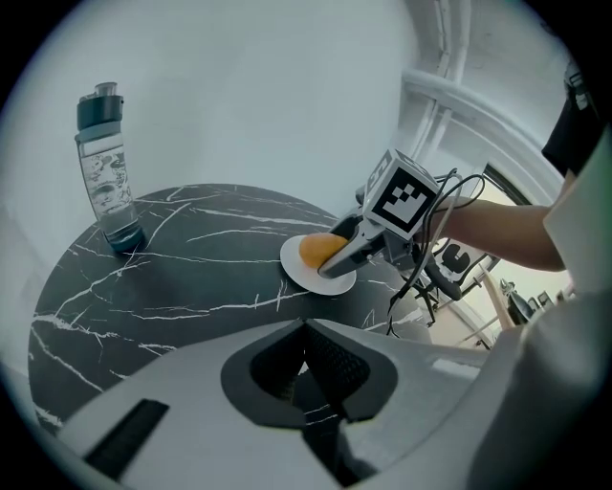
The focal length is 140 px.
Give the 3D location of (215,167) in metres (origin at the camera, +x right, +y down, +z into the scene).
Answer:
(-0.370, -0.319, 0.498)

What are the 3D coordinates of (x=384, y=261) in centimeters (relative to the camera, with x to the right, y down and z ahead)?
(22.3, 4.7, 37.5)

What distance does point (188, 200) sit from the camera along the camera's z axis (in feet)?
1.060

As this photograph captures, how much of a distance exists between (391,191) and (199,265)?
0.275 meters

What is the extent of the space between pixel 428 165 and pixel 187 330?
7.092 ft

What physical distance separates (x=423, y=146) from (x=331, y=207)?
125.9cm

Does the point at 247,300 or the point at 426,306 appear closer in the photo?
the point at 247,300

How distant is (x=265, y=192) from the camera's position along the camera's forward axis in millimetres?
492

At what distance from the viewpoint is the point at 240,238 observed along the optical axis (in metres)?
0.274

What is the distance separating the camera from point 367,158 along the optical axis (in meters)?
1.277

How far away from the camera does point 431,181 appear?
0.357 ft

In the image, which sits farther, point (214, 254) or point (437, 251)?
point (437, 251)

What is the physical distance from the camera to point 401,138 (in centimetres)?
133.3

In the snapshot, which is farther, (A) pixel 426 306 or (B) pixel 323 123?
(A) pixel 426 306

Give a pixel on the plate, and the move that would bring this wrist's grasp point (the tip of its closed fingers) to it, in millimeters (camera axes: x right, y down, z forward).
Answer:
[292,270], offset (-31, -10, 133)

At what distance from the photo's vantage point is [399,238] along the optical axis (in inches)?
5.85

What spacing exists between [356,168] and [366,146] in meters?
0.235

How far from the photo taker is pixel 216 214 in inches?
12.24
